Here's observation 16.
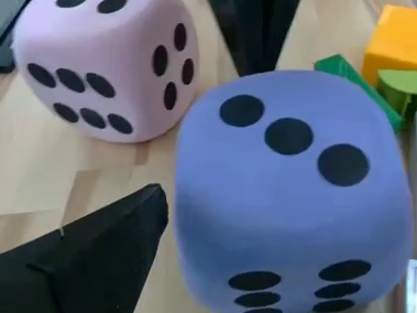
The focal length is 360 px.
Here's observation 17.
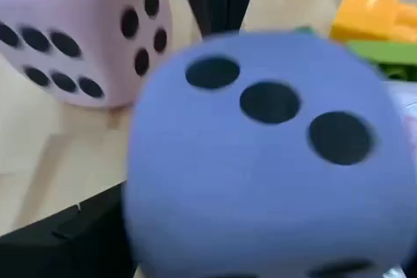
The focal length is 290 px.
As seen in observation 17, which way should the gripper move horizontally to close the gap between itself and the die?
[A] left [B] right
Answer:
[A]
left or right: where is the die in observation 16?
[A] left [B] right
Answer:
[B]
